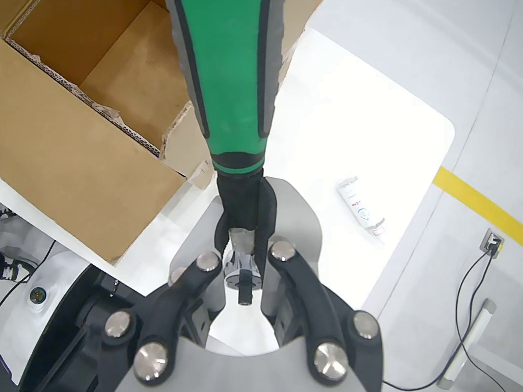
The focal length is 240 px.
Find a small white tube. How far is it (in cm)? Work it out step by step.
Position in the image: (361, 209)
Endpoints: (344, 179), (380, 234)
Apparent size = √((380 − 344)² + (234 − 179)²) = 66 px
Actual size ≈ 12.2 cm
Distance from the camera = focal length × actual size / apparent size = 240 × 12.2 / 66 = 44.4 cm
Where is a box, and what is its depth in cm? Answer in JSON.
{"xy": [40, 136], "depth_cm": 26.1}
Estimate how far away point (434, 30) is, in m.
1.220
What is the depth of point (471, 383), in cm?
109.2
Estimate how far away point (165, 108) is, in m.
0.436
